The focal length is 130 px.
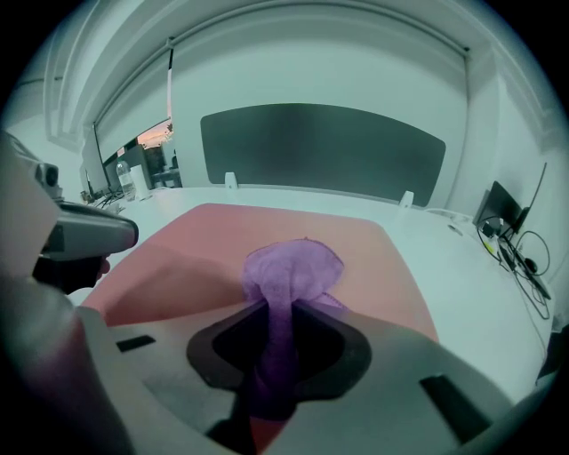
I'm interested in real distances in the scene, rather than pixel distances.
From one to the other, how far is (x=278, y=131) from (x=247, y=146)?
0.336ft

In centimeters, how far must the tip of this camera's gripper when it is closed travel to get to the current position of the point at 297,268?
2.8

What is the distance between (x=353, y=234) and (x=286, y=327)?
0.188 meters

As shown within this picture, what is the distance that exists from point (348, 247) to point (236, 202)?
0.281 m

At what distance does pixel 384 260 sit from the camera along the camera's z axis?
166mm

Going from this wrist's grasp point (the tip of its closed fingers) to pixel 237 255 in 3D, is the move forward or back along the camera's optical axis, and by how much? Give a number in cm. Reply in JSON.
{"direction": "forward", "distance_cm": 6.8}

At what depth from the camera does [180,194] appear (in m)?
0.425

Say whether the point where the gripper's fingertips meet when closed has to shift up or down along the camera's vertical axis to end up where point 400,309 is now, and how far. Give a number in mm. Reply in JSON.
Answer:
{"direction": "down", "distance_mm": 31}

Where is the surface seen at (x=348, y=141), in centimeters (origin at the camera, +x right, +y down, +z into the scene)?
(17.4, -24.2, 30.2)

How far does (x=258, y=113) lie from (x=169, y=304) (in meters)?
0.449

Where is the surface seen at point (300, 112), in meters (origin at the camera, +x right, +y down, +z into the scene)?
(0.043, -0.312, 0.282)

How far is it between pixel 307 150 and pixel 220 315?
1.306 feet

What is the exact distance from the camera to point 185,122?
540 millimetres

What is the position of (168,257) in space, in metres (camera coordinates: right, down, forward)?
(-0.172, 0.038, 0.162)

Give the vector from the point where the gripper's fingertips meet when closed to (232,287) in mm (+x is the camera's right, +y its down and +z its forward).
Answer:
(-49, 7, 27)

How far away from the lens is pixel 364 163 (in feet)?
1.069

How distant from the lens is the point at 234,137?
0.342 metres

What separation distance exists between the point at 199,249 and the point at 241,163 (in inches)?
12.55

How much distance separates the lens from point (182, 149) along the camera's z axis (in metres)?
0.635

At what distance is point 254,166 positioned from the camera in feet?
1.271

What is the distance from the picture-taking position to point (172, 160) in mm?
1428

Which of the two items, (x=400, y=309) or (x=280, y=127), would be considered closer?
(x=400, y=309)

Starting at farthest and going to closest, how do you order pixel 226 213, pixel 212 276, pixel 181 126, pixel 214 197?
pixel 181 126, pixel 214 197, pixel 226 213, pixel 212 276

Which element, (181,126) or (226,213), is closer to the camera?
(226,213)

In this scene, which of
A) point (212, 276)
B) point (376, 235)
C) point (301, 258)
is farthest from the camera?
point (376, 235)

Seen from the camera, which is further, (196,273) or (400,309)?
(196,273)

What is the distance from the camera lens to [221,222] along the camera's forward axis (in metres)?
0.243
